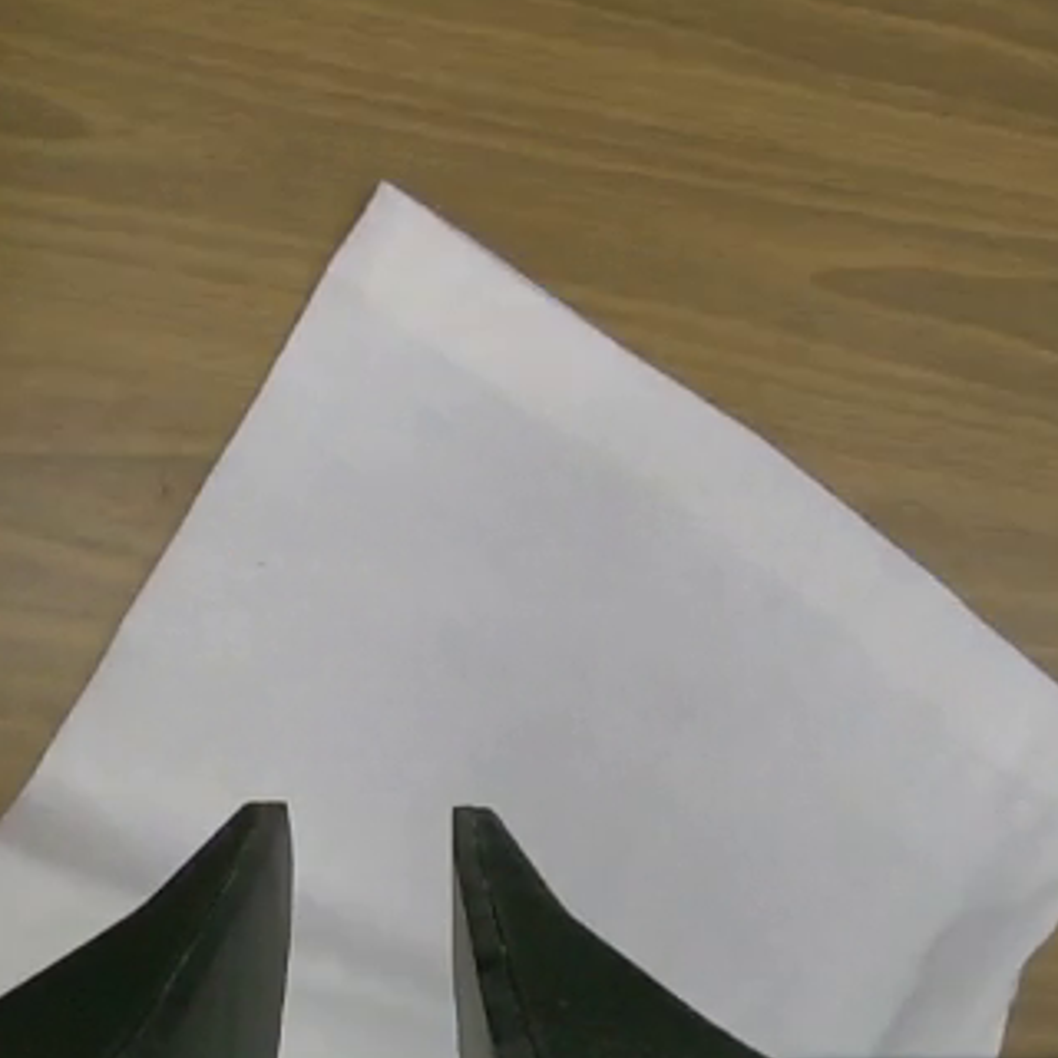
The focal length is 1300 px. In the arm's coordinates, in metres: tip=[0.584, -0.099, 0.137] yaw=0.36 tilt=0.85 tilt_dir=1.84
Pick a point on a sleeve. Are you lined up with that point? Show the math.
Sleeve: at (613, 623)
Going straight down, the gripper lands at: (337, 748)
Offset right in the picture ≈ 0.056 m
Offset up in the picture ≈ 0.025 m
Picture right, in the arm's axes = (cos(yaw), sin(yaw)) = (cos(0.36), sin(0.36)) = (0.936, 0.352)
Picture up, in the arm's axes = (-sin(yaw), cos(yaw)) = (-0.352, 0.936)
Move = offset right × picture right + offset up × picture up = 0.056 × (0.936, 0.352) + 0.025 × (-0.352, 0.936) = (0.044, 0.043) m
New position = tip + move = (0.584, -0.099) + (0.044, 0.043) = (0.628, -0.056) m
Length of the move = √(0.044² + 0.043²) = 0.062 m
Lined up (within 0.02 m)? 0.062 ≥ 0.02, so no
